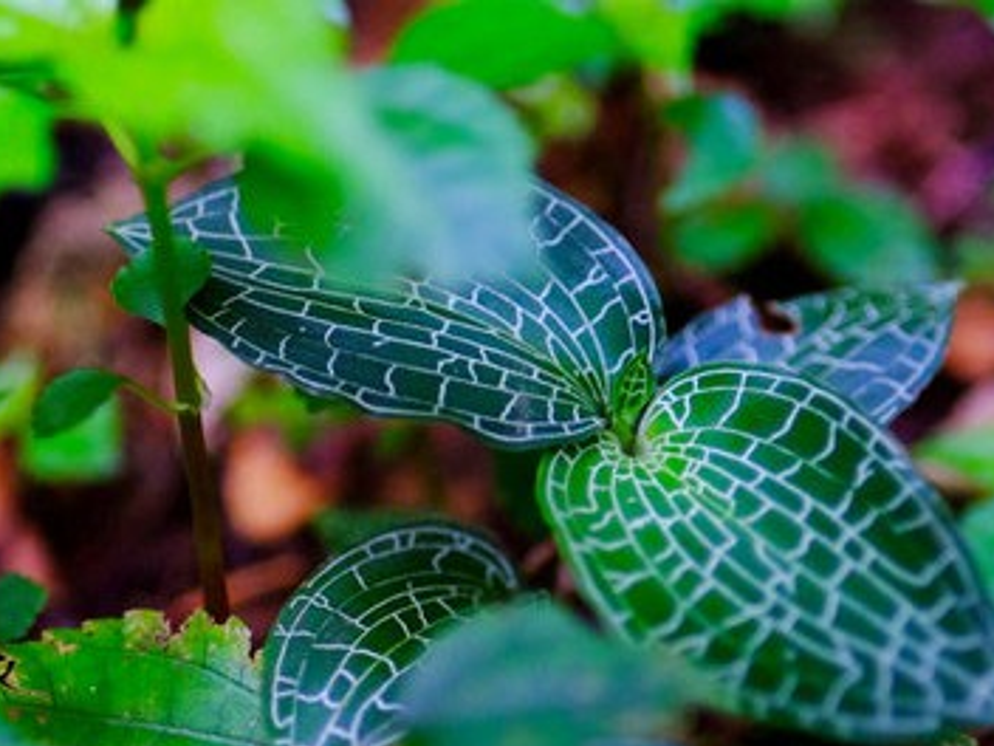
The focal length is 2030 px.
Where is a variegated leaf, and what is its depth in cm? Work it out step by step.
Position in the image: (436, 323)
Endpoints: (114, 233), (650, 346)
Apparent size = √((650 − 114)² + (346 − 233)²) = 548 px
Physical size ≈ 5.4 cm
Depth = focal length × physical size / apparent size = 2030 × 5.4 / 548 = 20.0 cm
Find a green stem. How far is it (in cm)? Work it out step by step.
Position in the image: (184, 397)
Endpoints: (139, 159), (224, 617)
Apparent size = √((224 − 139)² + (617 − 159)²) = 466 px
Physical size ≈ 4.8 cm
Depth = focal length × physical size / apparent size = 2030 × 4.8 / 466 = 20.9 cm
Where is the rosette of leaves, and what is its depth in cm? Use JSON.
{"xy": [631, 478], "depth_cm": 18.3}
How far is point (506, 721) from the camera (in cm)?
14.7
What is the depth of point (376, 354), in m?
0.194
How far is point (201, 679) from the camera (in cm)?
19.8
